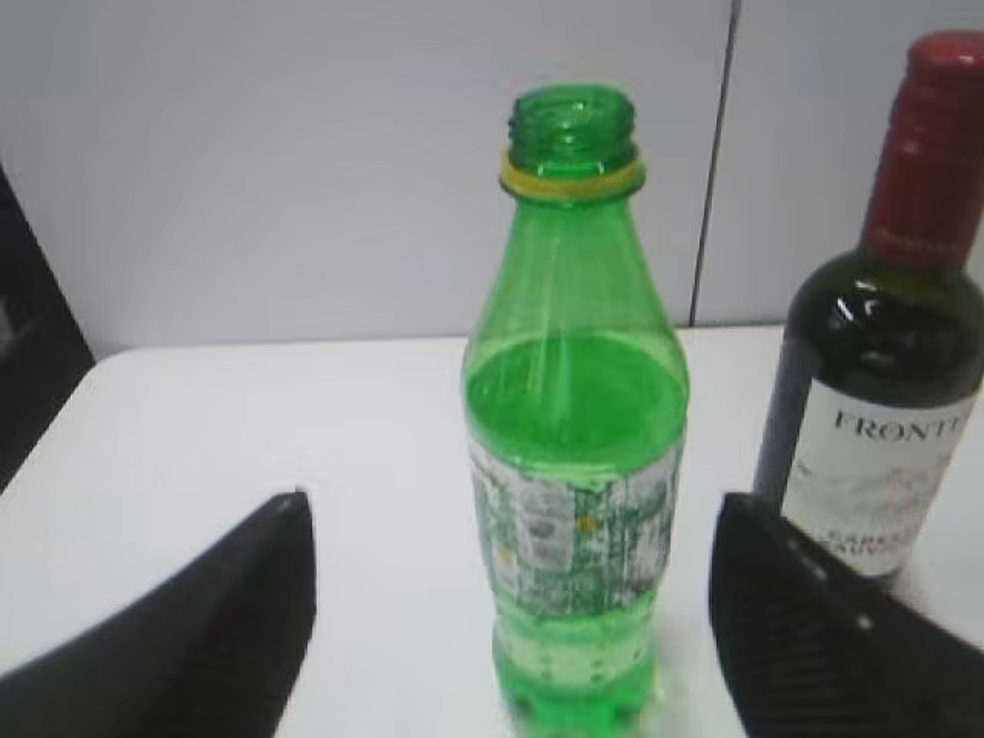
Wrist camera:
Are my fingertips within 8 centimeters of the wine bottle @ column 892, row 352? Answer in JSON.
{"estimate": false}
